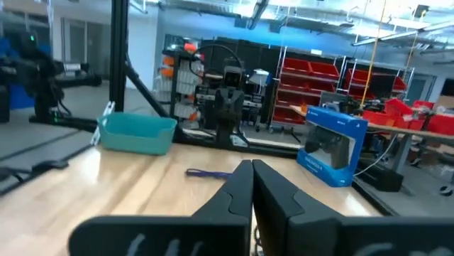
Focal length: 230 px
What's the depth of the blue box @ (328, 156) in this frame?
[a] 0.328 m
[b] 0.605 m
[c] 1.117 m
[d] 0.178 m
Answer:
[b] 0.605 m
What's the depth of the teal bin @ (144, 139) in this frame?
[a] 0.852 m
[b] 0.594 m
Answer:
[b] 0.594 m
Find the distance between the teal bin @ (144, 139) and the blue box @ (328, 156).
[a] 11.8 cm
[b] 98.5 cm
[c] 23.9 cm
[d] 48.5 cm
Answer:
[d] 48.5 cm
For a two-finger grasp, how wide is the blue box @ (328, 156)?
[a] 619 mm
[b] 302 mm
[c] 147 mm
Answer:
[c] 147 mm
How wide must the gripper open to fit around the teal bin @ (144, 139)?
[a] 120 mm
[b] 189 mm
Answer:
[b] 189 mm
